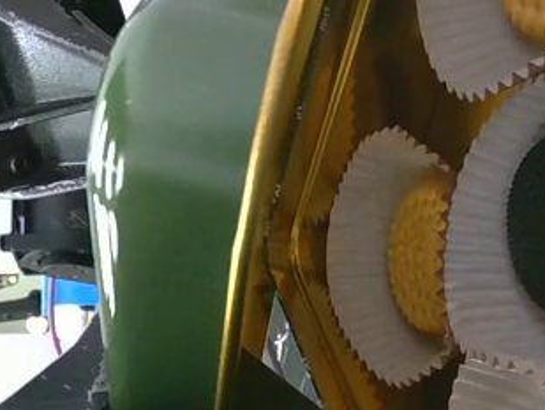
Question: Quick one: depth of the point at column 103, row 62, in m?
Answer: Depth: 0.185 m.

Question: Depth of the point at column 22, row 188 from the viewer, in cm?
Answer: The point at column 22, row 188 sits about 21.0 cm away.

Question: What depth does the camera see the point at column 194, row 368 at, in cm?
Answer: Roughly 8.0 cm.

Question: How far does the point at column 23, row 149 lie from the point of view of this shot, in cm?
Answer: That's 21.2 cm.

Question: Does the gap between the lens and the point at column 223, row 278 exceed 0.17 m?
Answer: No.

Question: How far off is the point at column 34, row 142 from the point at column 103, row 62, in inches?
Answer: approx 1.7 in

